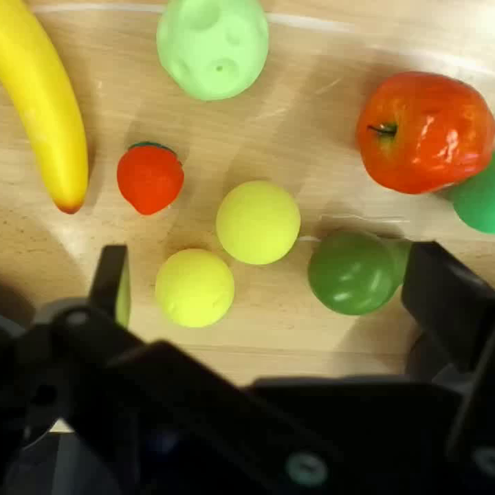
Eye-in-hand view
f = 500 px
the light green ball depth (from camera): 28cm
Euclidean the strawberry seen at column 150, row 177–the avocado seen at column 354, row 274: 17cm
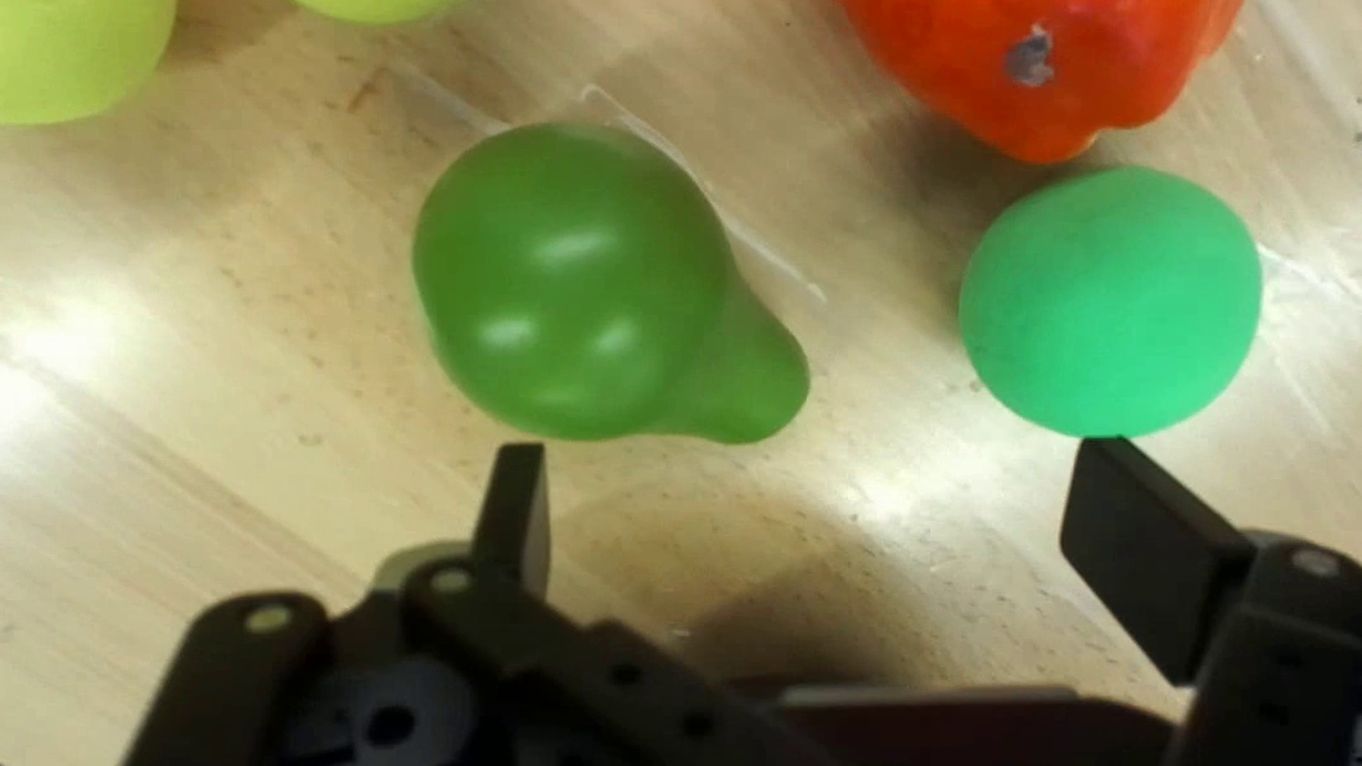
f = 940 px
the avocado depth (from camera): 18cm
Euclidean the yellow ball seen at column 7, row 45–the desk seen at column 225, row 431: 10cm
